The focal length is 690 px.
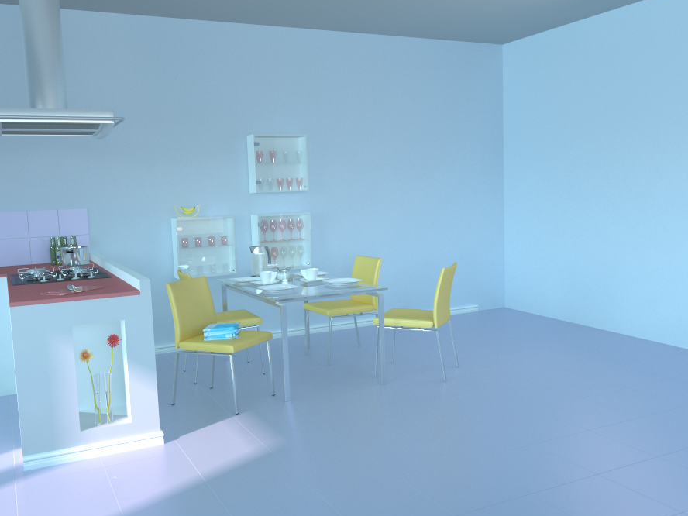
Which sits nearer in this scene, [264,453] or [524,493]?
[524,493]

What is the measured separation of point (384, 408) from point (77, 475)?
1.57 metres

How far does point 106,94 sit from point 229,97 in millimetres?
911

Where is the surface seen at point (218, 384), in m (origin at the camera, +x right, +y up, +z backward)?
(-0.79, -0.80, -4.31)

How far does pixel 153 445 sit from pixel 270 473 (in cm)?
71

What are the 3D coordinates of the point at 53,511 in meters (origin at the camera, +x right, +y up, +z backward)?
(-1.11, -0.97, -2.62)

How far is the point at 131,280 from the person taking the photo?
342cm

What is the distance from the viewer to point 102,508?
263 cm

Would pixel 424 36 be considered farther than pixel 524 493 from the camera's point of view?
Yes

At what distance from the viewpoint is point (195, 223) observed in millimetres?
5134

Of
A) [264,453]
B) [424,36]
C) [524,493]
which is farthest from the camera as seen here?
[424,36]

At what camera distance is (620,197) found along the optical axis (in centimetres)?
526

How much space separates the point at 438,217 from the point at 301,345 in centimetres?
185

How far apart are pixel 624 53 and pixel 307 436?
3.81 metres

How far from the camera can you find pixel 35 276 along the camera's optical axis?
3.83 m

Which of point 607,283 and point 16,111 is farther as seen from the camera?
point 607,283

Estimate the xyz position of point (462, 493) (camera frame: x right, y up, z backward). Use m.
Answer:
(0.46, -0.91, -2.65)

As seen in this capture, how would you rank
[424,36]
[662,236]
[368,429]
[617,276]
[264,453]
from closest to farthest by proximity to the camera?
[264,453] < [368,429] < [662,236] < [617,276] < [424,36]

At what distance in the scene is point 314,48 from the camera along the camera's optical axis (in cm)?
564

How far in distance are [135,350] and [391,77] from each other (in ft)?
12.0

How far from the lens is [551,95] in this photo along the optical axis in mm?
5906

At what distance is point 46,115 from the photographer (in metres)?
3.50

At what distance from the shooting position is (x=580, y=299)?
18.8 feet
